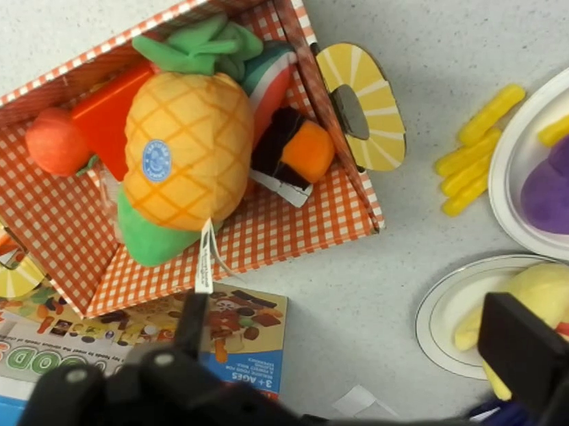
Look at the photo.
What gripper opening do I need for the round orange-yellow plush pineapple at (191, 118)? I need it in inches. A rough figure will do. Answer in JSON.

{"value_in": 3}

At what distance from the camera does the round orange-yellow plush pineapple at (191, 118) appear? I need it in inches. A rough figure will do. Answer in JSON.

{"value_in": 11}

